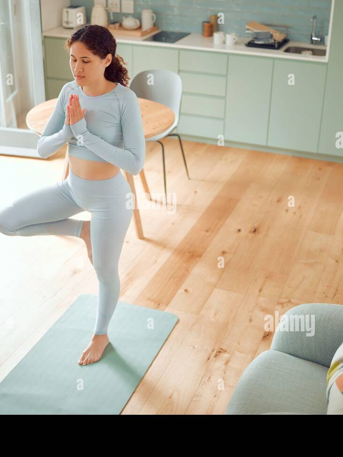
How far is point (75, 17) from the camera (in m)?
5.75
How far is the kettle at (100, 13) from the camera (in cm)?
567.6
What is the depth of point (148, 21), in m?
5.70
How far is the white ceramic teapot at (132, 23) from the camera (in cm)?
559.8
